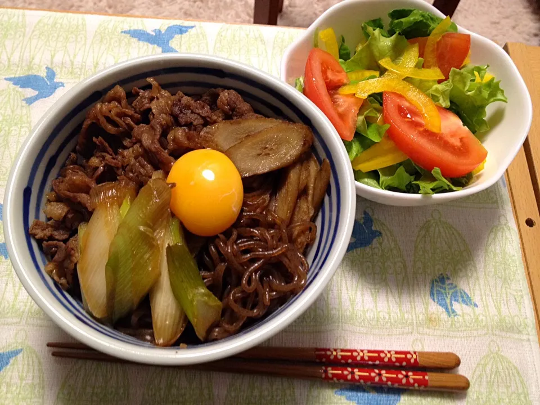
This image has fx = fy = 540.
The tomato slice at pixel (x=431, y=143) and the chopstick pair at pixel (x=327, y=365) are 0.143 meters apart.
From where the picture was taken, the tomato slice at pixel (x=431, y=143) is about 0.323 meters away.
The actual distance between point (x=128, y=195) and the sukiyaki rice bowl at pixel (x=178, y=208) is close to 0.024 meters.
